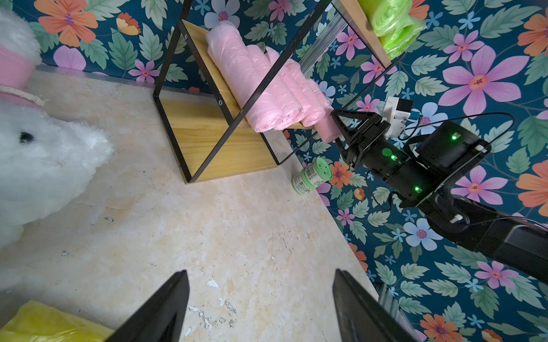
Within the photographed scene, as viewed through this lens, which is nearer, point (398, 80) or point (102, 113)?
point (102, 113)

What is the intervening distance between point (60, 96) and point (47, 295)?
281mm

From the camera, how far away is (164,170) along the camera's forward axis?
35.8 cm

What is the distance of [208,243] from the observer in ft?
1.119

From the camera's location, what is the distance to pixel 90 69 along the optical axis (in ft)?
1.250

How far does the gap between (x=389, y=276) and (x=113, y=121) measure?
2.813ft

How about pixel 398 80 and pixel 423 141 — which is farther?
pixel 398 80

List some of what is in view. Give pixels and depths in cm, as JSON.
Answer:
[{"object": "floor", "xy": [237, 222], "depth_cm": 40.0}, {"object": "small green jar", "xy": [311, 175], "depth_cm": 54.5}]

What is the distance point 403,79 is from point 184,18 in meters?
0.578

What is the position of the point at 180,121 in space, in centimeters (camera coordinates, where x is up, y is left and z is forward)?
(10.7, 18.7, 42.6)

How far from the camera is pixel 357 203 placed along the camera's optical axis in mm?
671

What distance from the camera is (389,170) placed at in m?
0.302

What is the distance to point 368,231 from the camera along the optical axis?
660mm

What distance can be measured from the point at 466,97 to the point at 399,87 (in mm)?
147

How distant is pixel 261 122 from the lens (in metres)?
0.264

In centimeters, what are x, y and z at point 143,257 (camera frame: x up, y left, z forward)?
(-11.3, 17.3, 27.3)

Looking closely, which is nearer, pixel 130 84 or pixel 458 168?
pixel 458 168

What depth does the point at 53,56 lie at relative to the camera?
0.335 meters
